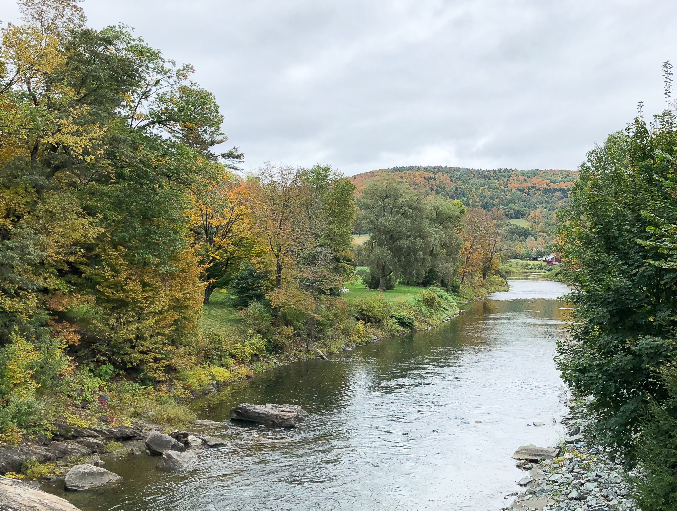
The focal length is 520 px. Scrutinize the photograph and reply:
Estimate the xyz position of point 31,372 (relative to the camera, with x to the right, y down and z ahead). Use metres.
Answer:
(-9.71, 3.71, 16.26)

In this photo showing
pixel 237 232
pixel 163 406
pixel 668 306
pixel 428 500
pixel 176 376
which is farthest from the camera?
pixel 237 232

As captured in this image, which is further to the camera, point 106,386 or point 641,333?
point 106,386

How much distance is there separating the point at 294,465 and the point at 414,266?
131ft

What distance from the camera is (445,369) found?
96.0 feet

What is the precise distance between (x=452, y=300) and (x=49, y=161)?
50.2 meters

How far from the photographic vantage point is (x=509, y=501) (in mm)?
13494

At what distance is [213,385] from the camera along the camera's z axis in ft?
84.3

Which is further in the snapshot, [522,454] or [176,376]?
[176,376]

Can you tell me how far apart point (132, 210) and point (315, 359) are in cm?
1559

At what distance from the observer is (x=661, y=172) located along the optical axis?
1186 cm

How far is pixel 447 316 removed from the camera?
5285cm

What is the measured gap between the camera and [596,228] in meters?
12.0

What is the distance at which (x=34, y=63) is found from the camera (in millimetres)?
17241

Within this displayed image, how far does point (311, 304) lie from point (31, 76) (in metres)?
20.4

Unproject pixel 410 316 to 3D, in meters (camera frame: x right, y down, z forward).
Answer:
(6.34, 5.39, 46.51)

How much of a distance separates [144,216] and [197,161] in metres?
3.56

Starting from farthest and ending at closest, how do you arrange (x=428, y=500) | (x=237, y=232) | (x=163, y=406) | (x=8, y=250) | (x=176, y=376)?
(x=237, y=232), (x=176, y=376), (x=163, y=406), (x=8, y=250), (x=428, y=500)

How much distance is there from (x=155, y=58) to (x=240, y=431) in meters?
15.9

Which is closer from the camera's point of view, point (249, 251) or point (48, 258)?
point (48, 258)

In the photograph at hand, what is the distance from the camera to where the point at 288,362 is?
106 feet

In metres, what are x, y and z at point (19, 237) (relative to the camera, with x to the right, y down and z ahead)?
(-10.50, -0.60, 17.03)

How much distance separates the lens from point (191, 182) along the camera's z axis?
24441 millimetres
